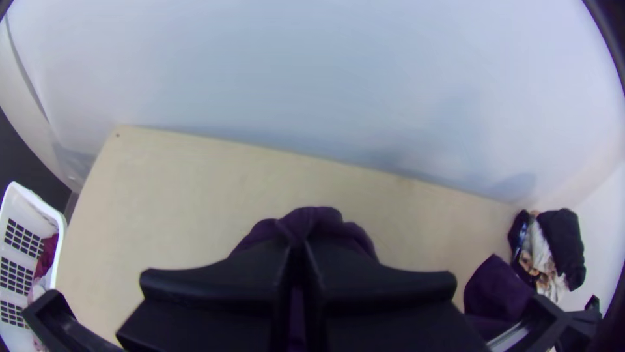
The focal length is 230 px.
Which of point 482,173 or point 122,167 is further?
point 482,173

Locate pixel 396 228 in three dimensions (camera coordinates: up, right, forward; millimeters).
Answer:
(-80, 166, 343)

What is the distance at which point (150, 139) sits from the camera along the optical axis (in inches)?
13.69

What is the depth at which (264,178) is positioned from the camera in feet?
1.145

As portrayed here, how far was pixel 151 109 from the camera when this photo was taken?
333 millimetres

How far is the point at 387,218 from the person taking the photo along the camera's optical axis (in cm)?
34.9

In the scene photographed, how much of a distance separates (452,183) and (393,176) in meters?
0.221

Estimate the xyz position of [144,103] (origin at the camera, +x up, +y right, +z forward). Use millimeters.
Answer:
(138, -274, 319)

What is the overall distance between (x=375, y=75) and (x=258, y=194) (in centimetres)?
24.2

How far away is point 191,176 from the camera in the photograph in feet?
1.075

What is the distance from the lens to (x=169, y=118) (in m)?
0.353

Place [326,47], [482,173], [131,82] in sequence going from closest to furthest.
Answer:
[326,47]
[131,82]
[482,173]

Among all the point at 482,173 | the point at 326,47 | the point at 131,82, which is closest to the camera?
the point at 326,47

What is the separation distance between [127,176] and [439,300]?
1.380 feet

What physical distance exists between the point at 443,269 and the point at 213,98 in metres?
0.488

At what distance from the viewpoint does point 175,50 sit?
0.789ft

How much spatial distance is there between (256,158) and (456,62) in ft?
1.137

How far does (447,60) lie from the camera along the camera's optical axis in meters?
0.224

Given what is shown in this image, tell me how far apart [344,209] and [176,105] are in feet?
1.082

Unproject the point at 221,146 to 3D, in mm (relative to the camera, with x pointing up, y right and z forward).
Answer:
(57, -128, 364)

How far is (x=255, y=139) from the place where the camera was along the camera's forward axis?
1.289ft

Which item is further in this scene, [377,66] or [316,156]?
[316,156]

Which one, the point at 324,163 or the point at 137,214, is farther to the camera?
the point at 324,163
